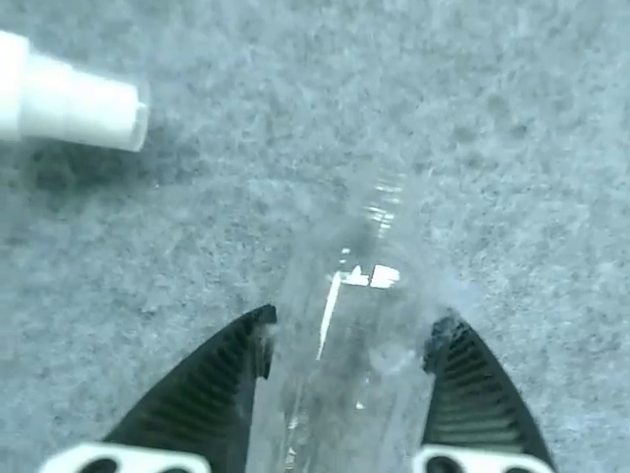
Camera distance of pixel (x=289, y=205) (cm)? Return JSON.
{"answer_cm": 13.4}
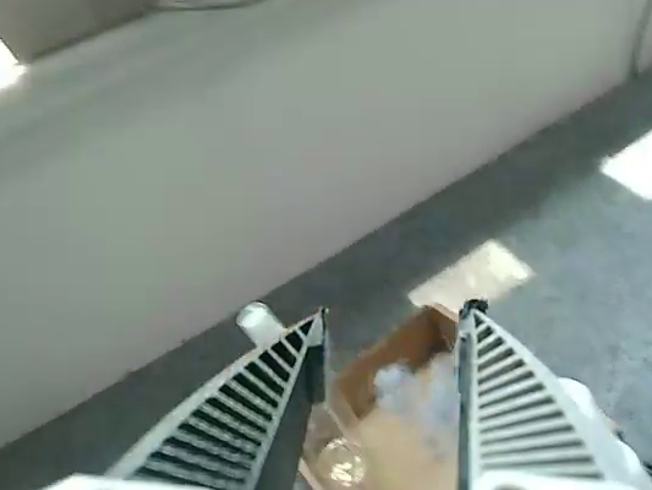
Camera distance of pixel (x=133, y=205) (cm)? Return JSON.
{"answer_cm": 45.7}
